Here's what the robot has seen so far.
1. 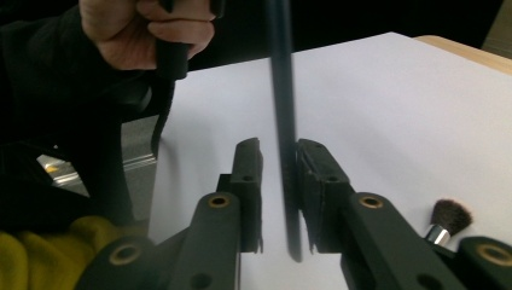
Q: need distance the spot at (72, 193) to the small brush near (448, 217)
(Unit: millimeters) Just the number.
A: 425
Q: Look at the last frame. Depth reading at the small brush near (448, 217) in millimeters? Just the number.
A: 198
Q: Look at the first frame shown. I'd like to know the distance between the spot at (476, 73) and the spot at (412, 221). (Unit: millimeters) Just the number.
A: 310
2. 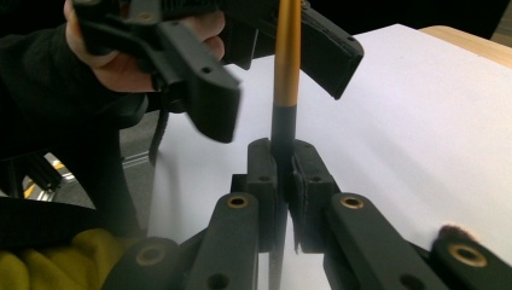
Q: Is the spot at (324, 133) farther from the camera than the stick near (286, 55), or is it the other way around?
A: spot at (324, 133)
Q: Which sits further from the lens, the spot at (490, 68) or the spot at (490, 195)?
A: spot at (490, 68)
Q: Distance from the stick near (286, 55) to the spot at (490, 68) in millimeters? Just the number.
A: 444
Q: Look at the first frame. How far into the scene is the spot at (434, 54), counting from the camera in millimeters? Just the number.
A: 458
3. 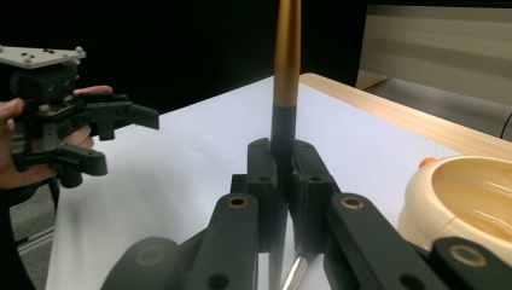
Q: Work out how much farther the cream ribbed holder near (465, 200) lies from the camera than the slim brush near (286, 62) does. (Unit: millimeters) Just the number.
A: 134
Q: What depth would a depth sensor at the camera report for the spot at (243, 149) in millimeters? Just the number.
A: 420
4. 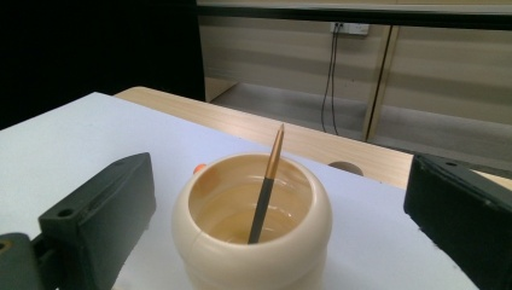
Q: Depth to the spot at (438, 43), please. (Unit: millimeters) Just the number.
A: 1126
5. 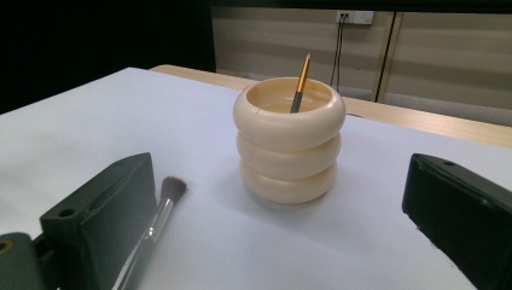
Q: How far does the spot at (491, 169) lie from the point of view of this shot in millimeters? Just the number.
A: 284
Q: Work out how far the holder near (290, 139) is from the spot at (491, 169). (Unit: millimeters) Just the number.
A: 244
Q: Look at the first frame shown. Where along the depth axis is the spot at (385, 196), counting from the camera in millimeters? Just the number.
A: 237
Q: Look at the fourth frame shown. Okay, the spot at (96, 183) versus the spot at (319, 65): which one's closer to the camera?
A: spot at (96, 183)
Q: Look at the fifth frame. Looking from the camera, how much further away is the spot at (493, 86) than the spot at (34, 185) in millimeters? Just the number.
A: 879
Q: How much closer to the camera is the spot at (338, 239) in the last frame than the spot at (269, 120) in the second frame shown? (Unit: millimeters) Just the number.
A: 136
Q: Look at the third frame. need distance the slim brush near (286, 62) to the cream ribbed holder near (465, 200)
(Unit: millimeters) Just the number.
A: 224
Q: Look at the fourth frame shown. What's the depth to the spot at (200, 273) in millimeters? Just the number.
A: 147
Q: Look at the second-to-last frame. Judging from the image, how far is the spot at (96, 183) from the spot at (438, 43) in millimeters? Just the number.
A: 1415
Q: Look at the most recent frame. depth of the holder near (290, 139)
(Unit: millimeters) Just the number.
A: 209
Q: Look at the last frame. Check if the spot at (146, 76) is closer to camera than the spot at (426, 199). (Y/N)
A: N
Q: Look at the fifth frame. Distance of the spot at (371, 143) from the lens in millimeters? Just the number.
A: 336
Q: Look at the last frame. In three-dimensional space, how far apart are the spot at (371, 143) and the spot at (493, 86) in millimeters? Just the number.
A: 1286
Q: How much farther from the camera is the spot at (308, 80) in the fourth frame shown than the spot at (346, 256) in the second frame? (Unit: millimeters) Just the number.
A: 1411
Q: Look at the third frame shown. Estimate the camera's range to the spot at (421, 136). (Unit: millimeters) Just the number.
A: 384
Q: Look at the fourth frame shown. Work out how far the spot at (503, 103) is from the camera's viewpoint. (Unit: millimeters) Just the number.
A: 1114
